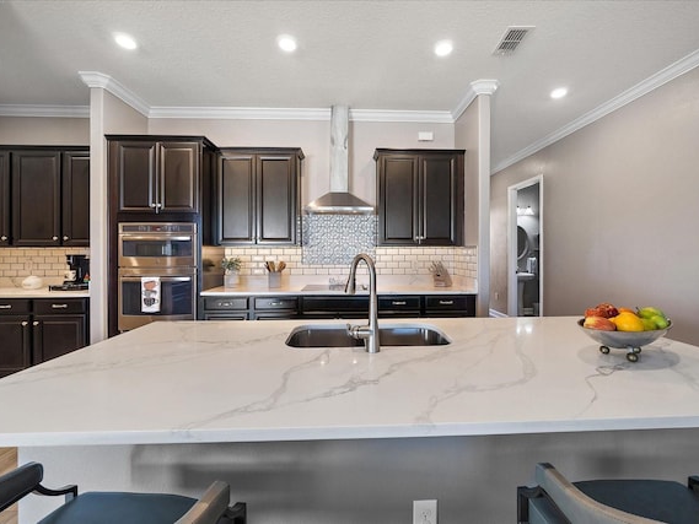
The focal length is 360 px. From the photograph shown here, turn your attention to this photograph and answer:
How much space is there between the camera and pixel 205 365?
1201 millimetres

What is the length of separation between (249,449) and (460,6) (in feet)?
8.82

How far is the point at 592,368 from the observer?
1.14 meters

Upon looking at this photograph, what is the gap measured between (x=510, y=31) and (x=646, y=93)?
1759 mm

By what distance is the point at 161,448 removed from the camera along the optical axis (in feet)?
3.79

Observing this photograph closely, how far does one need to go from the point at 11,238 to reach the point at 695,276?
610 centimetres

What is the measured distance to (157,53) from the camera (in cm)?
287

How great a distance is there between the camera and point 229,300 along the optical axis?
3.36 metres

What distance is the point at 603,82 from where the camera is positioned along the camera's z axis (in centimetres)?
324

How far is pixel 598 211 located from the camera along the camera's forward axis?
3.88m

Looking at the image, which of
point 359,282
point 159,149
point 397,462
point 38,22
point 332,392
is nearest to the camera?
point 332,392

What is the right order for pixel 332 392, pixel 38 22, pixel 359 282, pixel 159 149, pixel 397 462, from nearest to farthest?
pixel 332 392 → pixel 397 462 → pixel 38 22 → pixel 159 149 → pixel 359 282

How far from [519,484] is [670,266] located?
2.94m

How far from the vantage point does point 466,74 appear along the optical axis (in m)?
3.11

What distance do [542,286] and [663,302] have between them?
6.03ft

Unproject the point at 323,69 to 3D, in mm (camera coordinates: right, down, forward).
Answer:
(-216, -1642, 3069)

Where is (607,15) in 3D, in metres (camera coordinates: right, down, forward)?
(1.70, -1.62, 2.32)

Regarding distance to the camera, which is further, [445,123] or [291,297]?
[445,123]

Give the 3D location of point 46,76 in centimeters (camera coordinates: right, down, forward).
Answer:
(-267, -164, 324)

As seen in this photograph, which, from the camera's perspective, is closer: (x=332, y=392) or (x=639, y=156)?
(x=332, y=392)

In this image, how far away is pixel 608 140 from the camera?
3712 millimetres

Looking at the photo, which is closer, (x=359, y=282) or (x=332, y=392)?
(x=332, y=392)

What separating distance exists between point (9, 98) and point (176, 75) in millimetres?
1924
